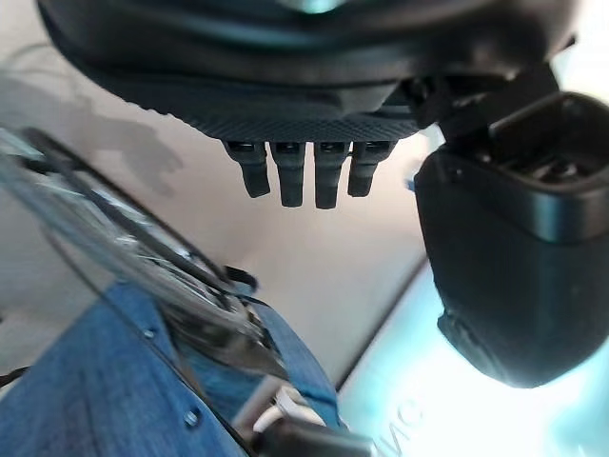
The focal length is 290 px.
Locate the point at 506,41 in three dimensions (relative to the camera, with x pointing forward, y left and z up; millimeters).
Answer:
(44, -29, 30)

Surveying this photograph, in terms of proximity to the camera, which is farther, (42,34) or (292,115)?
(42,34)

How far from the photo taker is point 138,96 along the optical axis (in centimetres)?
5.7

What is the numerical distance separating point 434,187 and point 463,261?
1.8cm

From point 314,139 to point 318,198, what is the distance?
0.298 feet

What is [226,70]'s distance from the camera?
0.05m

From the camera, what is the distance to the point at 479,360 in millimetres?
75

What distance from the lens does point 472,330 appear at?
0.242 feet

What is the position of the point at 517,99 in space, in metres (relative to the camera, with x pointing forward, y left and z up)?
(0.048, -0.033, 0.023)

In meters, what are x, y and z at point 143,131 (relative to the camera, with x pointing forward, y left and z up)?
(0.613, 0.370, 0.222)

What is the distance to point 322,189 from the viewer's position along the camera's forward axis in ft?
0.53

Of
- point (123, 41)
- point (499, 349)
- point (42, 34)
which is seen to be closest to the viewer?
point (123, 41)

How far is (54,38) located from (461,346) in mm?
110

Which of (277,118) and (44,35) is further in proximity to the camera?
(44,35)

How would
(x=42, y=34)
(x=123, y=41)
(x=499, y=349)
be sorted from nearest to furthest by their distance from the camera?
(x=123, y=41) → (x=499, y=349) → (x=42, y=34)

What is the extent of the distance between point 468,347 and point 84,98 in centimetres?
72.0

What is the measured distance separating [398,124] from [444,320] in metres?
0.06

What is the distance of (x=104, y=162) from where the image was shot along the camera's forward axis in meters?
0.59

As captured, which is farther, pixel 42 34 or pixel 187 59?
pixel 42 34

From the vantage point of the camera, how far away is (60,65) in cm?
49.9

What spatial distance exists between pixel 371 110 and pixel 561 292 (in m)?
0.05

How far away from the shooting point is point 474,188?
2.13 inches

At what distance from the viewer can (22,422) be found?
0.25 metres
